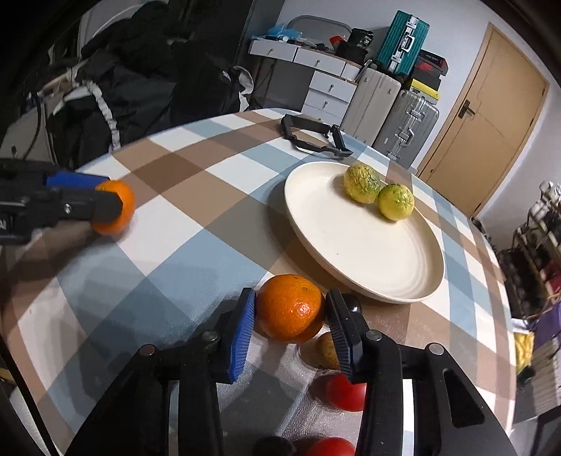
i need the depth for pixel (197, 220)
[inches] 6.8
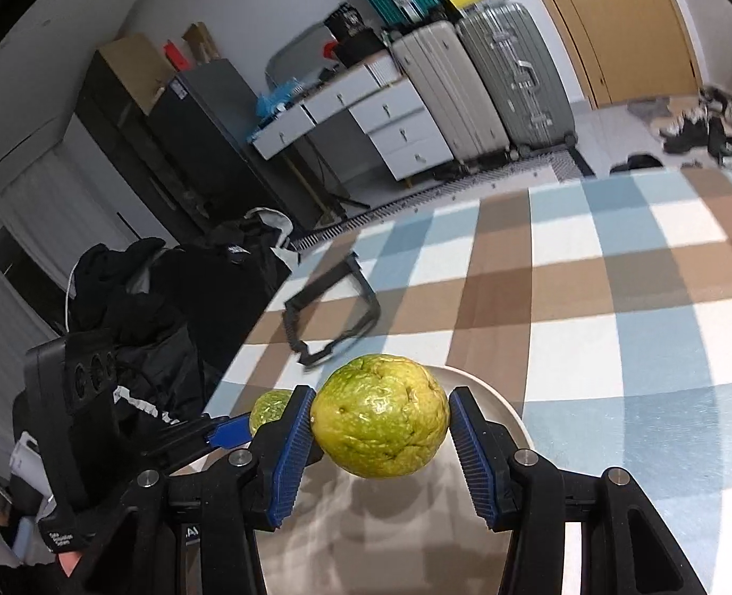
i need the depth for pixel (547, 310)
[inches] 8.5
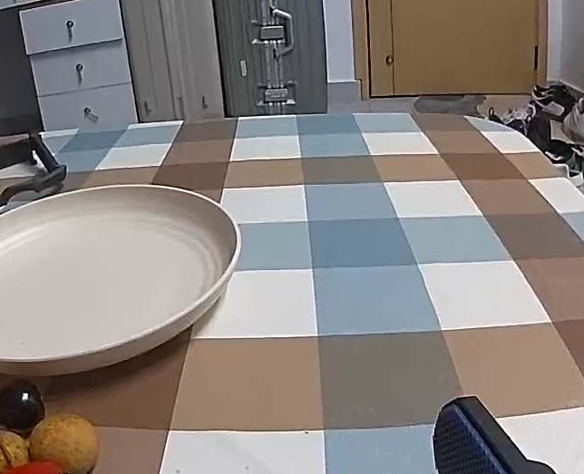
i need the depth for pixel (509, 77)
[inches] 94.4
